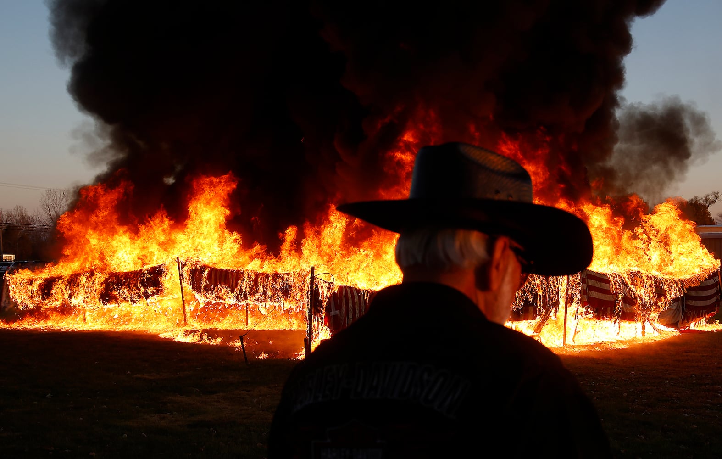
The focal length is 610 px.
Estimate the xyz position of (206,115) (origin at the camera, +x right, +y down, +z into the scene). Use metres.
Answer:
(-6.66, -4.92, 26.11)

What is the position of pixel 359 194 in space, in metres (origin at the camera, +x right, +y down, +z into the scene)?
(-0.04, -1.19, 20.58)

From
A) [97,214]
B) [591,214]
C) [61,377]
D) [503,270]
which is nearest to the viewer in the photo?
[503,270]

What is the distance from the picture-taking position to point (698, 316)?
16.5 m

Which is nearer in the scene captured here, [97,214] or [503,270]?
[503,270]

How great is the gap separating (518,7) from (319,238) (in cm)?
988

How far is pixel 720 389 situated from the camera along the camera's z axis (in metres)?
9.09

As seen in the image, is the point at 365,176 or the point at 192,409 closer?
the point at 192,409

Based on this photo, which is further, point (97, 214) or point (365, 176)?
point (97, 214)

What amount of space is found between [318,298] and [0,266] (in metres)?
22.3

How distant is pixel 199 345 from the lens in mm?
14141

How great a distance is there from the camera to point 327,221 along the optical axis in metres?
21.5

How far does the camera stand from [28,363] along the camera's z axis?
38.1ft

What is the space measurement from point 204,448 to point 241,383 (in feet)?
11.3

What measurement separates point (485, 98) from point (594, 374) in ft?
35.9

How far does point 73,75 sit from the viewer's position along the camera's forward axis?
2678 centimetres

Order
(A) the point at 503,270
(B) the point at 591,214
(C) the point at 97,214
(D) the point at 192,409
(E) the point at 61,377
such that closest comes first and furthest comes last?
(A) the point at 503,270 < (D) the point at 192,409 < (E) the point at 61,377 < (B) the point at 591,214 < (C) the point at 97,214

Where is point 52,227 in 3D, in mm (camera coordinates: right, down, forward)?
(-25562, -171, 50156)

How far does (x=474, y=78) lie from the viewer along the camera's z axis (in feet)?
62.5

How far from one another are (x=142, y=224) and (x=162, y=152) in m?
3.93

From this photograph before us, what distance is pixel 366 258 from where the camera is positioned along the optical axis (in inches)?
661

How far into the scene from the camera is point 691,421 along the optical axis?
7285mm

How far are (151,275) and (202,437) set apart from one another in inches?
464
